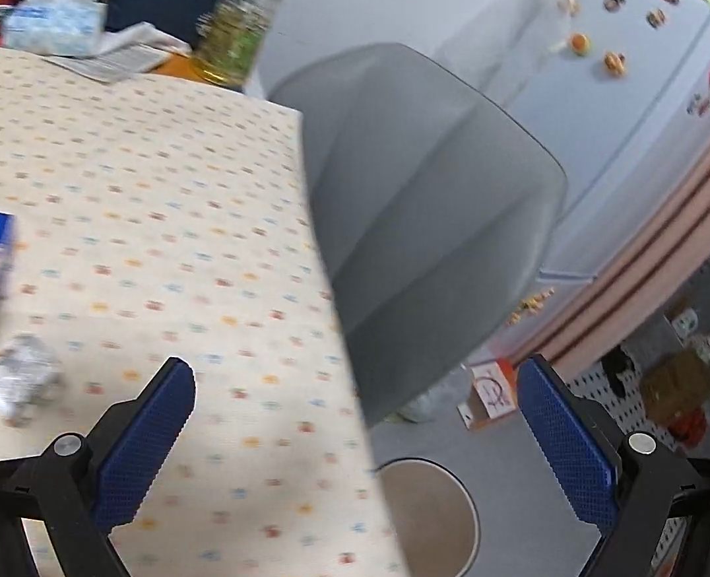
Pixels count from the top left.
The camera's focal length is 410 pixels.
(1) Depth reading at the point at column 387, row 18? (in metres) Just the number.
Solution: 0.871
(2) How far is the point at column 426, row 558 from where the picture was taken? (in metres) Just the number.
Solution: 0.642
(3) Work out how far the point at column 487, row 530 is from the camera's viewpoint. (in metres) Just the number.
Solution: 1.062
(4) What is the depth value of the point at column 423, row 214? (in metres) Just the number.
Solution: 0.570
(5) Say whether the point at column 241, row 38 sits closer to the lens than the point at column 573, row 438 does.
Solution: no
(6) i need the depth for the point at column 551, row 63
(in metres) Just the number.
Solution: 0.879
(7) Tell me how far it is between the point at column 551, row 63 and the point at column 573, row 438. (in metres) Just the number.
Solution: 1.127
